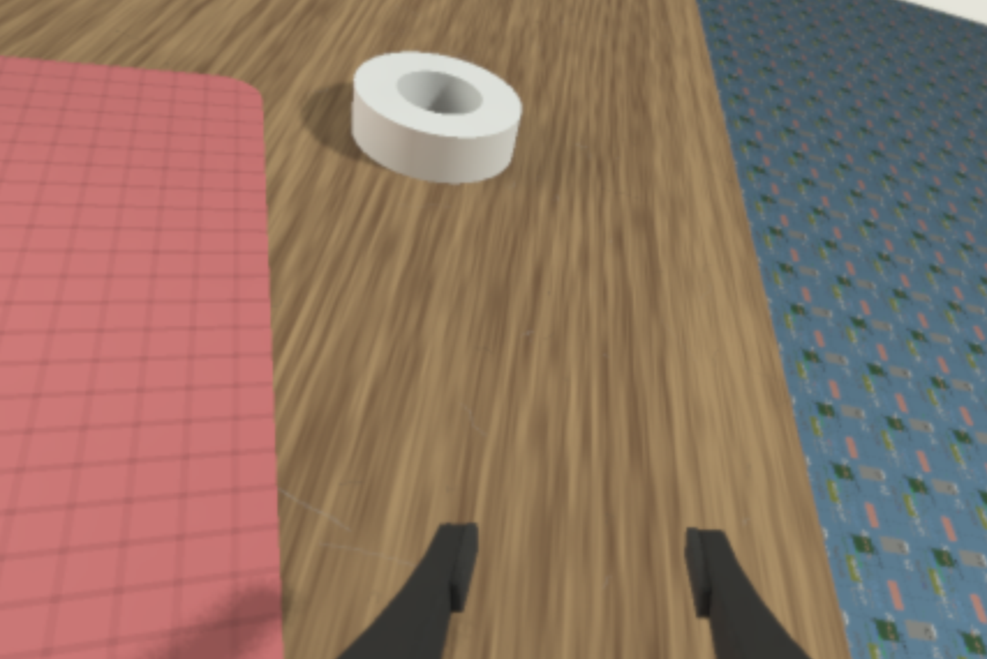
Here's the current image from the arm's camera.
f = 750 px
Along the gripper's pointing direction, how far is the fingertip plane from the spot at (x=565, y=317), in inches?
4.3
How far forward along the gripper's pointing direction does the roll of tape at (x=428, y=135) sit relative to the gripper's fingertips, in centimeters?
15.1
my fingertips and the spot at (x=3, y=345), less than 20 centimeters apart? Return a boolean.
true
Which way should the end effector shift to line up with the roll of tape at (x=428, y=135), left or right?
left
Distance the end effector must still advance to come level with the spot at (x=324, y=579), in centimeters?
1.6
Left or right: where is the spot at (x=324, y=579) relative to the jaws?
left
